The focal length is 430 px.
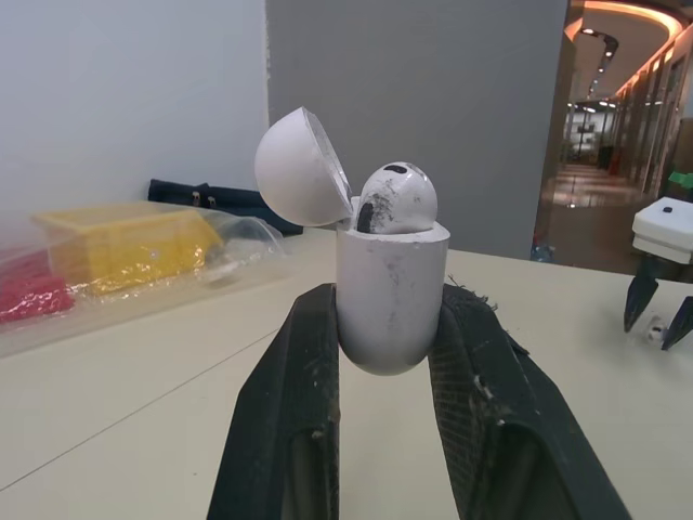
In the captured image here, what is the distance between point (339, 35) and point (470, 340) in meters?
0.873

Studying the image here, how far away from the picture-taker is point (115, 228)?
1.474 feet

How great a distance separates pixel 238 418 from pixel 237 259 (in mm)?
467

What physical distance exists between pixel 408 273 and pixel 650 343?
1.210 ft

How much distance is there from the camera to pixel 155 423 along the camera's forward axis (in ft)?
0.803

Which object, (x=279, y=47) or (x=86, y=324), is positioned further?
(x=279, y=47)

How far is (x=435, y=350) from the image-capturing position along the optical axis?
0.082 m

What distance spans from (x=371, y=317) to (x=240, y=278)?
1.356 ft

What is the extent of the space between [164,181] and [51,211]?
0.613 ft

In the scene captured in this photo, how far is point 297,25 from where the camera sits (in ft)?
2.773

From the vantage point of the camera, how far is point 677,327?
1.077 ft

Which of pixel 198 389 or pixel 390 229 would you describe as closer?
pixel 390 229

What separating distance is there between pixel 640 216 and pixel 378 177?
12.69 inches

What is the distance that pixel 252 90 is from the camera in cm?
84.2

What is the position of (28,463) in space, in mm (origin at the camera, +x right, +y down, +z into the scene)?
(-156, 100, 208)

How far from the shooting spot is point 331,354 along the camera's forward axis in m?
0.070

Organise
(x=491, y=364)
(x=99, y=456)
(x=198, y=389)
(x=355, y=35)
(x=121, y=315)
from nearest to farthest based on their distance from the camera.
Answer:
(x=491, y=364), (x=99, y=456), (x=198, y=389), (x=121, y=315), (x=355, y=35)

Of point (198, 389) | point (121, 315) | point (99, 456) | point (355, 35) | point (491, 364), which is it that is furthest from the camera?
point (355, 35)

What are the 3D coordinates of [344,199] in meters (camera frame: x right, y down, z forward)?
(0.000, -0.011, 0.077)

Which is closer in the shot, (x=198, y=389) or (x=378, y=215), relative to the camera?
(x=378, y=215)

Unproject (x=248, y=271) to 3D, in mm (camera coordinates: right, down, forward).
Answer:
(-114, 13, 495)

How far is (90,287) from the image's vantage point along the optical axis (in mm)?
420

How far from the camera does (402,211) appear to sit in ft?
0.243
